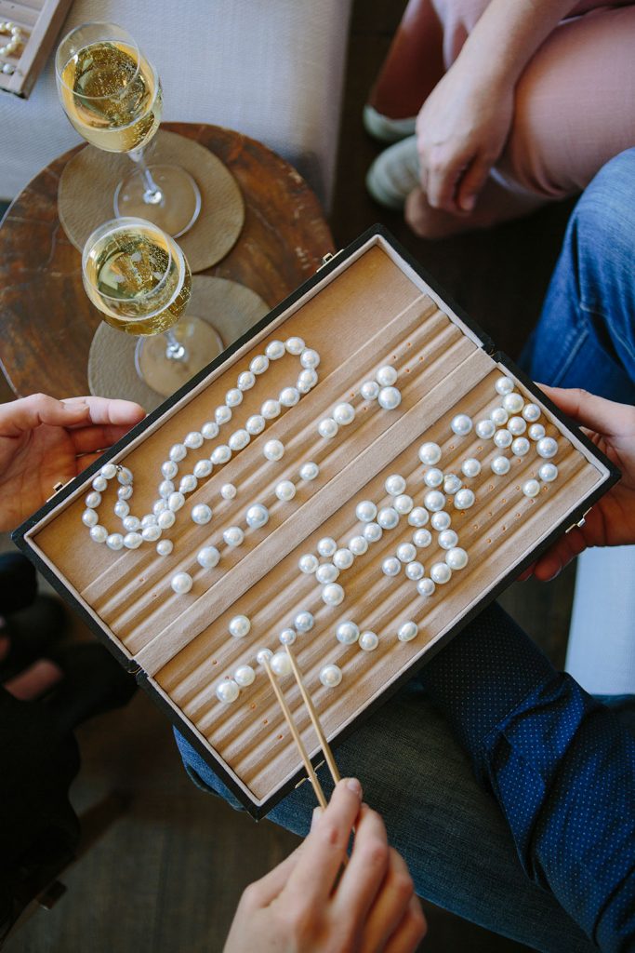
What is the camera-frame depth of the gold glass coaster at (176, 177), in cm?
86.0
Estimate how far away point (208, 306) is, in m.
0.844
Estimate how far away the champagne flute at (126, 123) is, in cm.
71.0
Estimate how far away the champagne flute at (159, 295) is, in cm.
67.8
